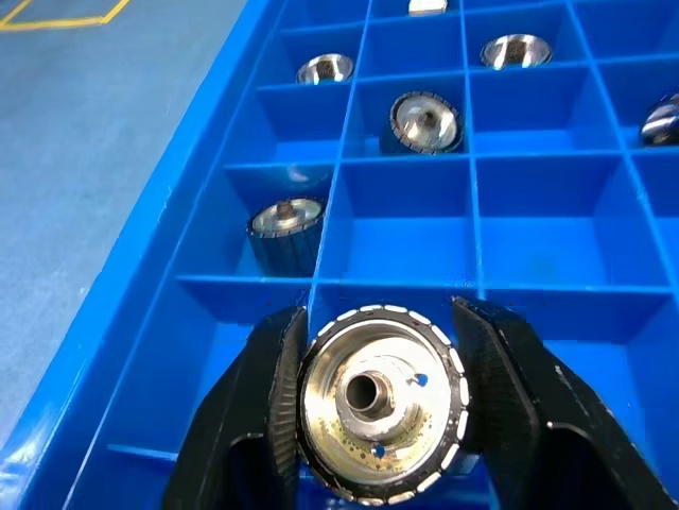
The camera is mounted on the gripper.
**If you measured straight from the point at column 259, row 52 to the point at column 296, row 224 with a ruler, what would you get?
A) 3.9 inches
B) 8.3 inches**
A)

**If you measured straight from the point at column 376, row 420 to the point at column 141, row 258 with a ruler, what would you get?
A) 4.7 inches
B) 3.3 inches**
B)

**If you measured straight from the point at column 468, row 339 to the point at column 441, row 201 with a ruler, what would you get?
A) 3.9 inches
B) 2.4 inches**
A)

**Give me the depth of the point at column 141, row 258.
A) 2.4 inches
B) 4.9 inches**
B)

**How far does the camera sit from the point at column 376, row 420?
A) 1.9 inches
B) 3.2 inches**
B)

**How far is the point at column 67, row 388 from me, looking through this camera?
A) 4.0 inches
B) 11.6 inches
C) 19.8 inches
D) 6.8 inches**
A)

